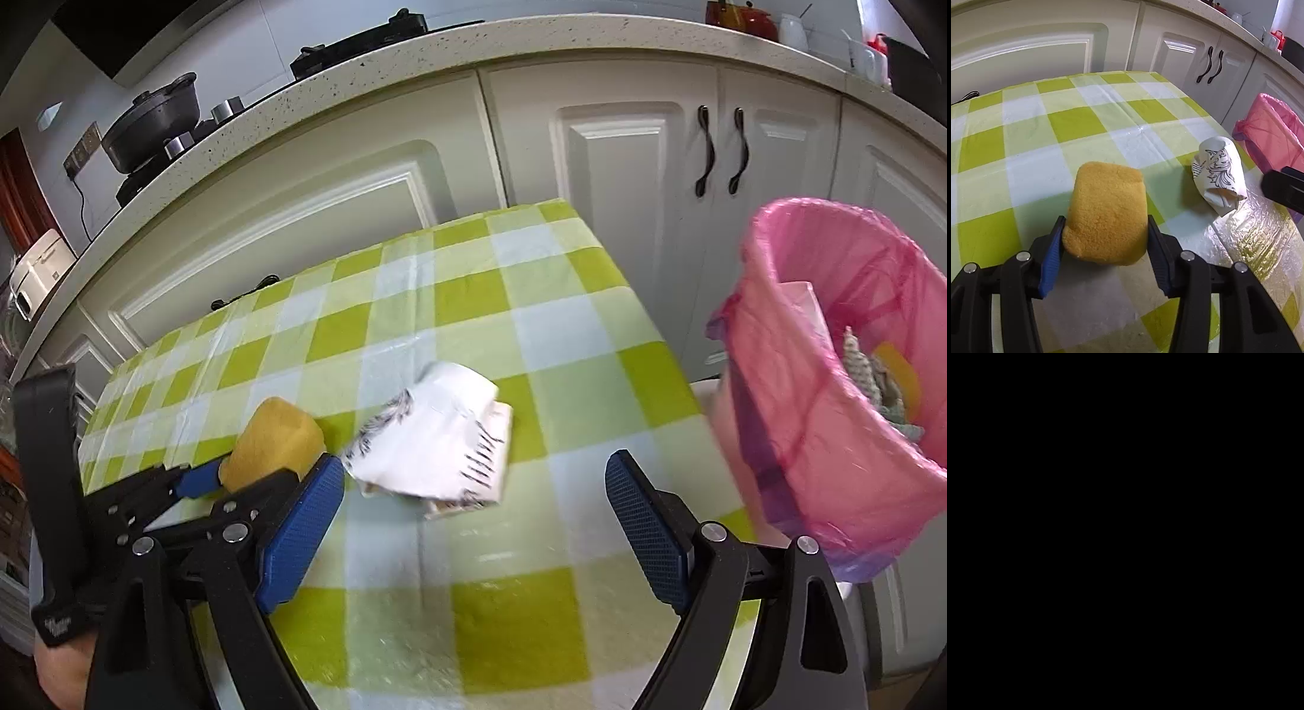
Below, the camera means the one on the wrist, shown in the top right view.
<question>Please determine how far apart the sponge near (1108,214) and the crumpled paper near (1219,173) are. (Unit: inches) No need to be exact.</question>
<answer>Approximately 4 in.</answer>
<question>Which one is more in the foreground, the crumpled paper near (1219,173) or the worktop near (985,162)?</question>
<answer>The crumpled paper.</answer>
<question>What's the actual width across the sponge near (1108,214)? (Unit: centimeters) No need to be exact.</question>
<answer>Approximately 5 cm.</answer>
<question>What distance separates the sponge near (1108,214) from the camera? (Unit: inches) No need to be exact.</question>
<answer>Approximately 4 in.</answer>
